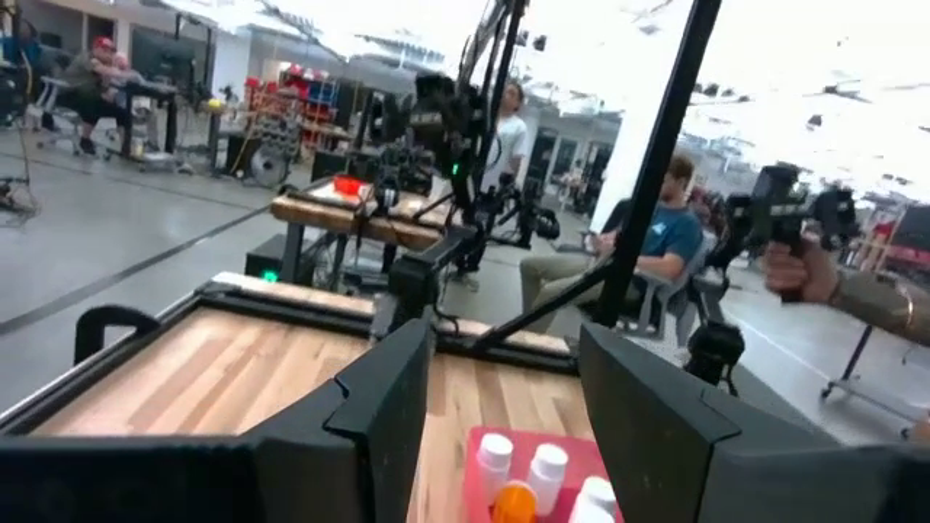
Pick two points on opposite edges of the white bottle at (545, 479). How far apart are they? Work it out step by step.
True size: about 3.8 cm
Edge pixels: (527, 475), (561, 484)
Size in pixels = sqrt((561 - 527)^2 + (484 - 475)^2) = 35 px
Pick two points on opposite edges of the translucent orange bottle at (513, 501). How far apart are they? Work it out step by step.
True size: about 4.4 cm
Edge pixels: (494, 501), (535, 501)
Size in pixels = 535 - 494 = 41 px
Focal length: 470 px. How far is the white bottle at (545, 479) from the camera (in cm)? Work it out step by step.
Distance from the camera = focal length * true size / size in pixels = 470 * 3.8 / 35 = 51.0 cm
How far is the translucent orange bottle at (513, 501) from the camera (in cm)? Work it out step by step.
Distance from the camera = focal length * true size / size in pixels = 470 * 4.4 / 41 = 50.4 cm
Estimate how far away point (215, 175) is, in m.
5.228
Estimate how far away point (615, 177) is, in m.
4.535
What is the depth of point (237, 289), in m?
0.885
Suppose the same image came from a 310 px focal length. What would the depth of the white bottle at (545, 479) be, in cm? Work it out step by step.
Distance from the camera = focal length * true size / size in pixels = 310 * 3.8 / 35 = 33.7 cm
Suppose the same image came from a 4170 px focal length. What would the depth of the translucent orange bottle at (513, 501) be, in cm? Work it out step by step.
Distance from the camera = focal length * true size / size in pixels = 4170 * 4.4 / 41 = 447.5 cm
